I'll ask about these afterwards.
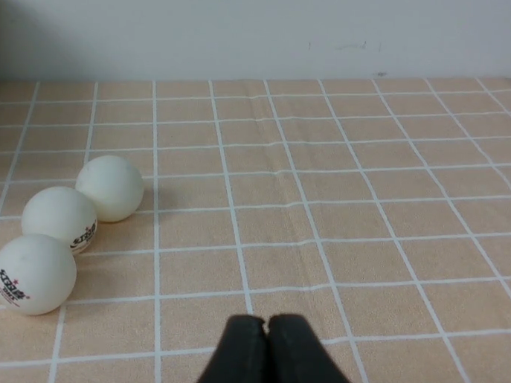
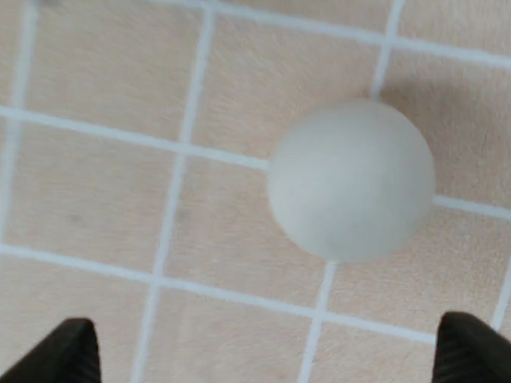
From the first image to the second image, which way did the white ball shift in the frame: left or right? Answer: right
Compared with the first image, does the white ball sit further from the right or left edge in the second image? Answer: left
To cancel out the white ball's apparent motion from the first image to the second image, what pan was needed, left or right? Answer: right
